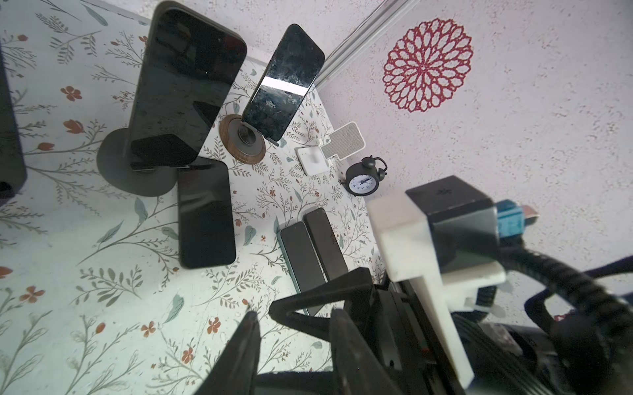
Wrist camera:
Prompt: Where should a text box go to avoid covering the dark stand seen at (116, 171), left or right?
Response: right

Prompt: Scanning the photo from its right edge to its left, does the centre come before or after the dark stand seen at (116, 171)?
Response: before

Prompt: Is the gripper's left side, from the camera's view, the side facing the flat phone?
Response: yes

